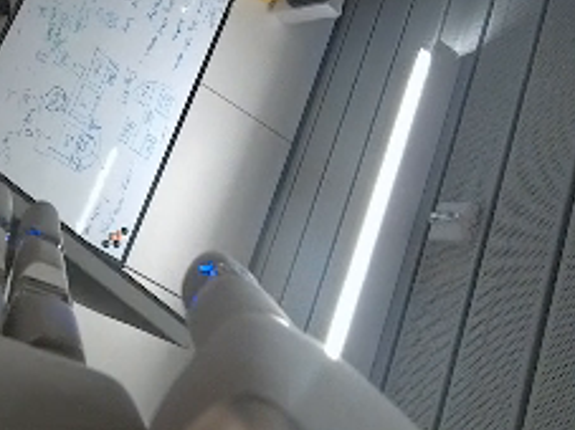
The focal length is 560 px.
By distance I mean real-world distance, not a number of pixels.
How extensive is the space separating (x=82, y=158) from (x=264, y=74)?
106.7 cm

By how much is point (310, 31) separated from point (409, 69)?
2.030 feet

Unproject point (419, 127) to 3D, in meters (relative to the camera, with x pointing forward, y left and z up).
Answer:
(2.154, -0.394, 0.276)

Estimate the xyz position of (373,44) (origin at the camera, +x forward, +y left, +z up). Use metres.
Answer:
(2.665, -0.325, 0.681)

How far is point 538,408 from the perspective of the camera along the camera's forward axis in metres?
1.60

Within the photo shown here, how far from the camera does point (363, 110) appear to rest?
2.54m

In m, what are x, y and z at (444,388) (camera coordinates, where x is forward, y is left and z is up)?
(1.777, -0.371, -0.422)

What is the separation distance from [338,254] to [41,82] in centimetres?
124.2

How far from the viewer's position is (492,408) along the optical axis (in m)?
1.67

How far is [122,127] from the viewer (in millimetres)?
2056

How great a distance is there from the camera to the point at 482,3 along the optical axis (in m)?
2.30

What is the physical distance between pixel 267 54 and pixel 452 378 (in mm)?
1530

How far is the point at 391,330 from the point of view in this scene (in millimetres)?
1986

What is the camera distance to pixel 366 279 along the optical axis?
2017mm

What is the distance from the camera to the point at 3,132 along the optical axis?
5.811ft

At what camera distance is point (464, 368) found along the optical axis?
176.1cm

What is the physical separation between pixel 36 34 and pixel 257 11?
1149 mm
